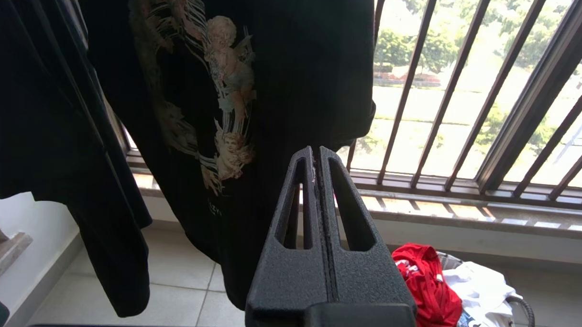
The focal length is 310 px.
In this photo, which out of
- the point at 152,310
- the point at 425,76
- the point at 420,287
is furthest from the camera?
the point at 152,310

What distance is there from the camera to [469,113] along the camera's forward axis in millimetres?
987

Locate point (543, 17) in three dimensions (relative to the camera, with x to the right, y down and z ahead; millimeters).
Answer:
(635, -367, 794)

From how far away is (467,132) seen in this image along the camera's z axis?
103.3 cm

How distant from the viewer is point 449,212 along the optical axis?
112.8cm

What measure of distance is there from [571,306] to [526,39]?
999 mm

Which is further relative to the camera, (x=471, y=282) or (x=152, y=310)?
(x=152, y=310)

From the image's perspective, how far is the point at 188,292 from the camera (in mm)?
1150

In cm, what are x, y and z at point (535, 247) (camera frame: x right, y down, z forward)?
(91.9, 31.8, 116.7)

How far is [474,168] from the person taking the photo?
115.7 centimetres

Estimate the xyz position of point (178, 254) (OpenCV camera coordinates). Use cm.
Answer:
(-46.5, 37.2, 126.0)

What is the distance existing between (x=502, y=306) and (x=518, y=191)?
51.4cm

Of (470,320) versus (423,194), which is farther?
(423,194)

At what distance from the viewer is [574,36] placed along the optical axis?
2.643 feet

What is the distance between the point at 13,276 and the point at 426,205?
1.455 meters

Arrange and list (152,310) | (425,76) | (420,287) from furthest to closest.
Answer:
(152,310) > (425,76) > (420,287)

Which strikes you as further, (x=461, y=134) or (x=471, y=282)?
(x=461, y=134)

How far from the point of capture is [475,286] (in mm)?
828

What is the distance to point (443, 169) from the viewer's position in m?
1.154

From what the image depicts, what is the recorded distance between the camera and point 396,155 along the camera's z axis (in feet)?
3.688

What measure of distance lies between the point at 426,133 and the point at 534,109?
0.305m

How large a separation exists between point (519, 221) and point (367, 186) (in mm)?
545

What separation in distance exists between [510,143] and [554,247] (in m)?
0.482
